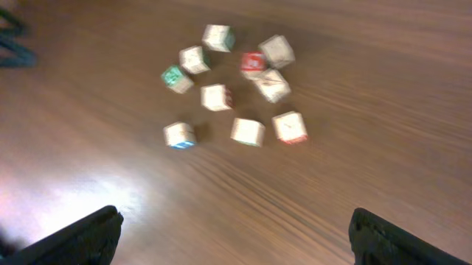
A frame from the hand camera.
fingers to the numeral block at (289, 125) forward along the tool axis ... 21.2 centimetres
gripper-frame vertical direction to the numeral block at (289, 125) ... down
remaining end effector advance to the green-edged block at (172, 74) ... 32.3 centimetres
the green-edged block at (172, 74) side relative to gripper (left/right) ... left
